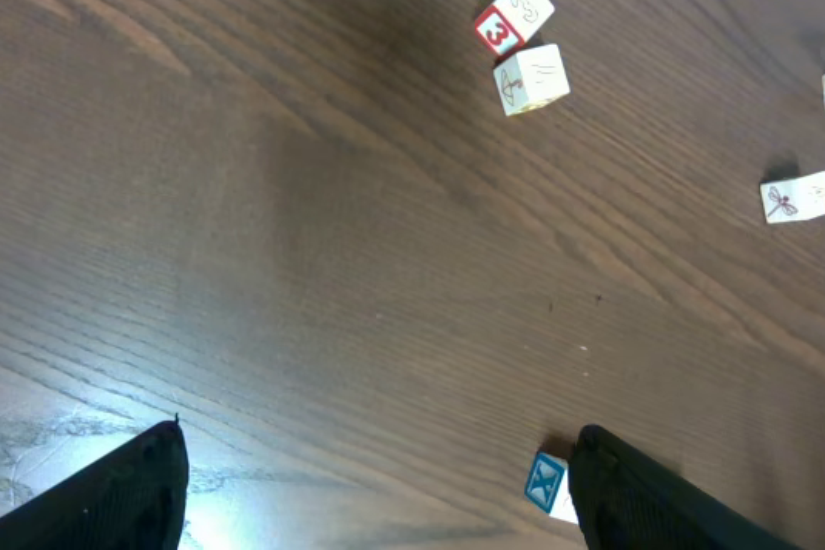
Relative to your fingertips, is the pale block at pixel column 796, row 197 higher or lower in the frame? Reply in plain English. In the frame, the pale block at pixel column 796, row 197 appears higher than the fingertips.
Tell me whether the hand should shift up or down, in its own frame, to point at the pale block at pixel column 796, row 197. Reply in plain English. To aim directly at the pale block at pixel column 796, row 197, the end effector must shift, in its own frame, down.
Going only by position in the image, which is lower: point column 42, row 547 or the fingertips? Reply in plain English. Point column 42, row 547 is lower in the image.
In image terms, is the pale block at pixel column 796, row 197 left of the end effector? no
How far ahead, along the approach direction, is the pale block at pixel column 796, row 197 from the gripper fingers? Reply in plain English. The forward distance from the fingertips along the gripper's pointing direction to the pale block at pixel column 796, row 197 is 27.0 centimetres.
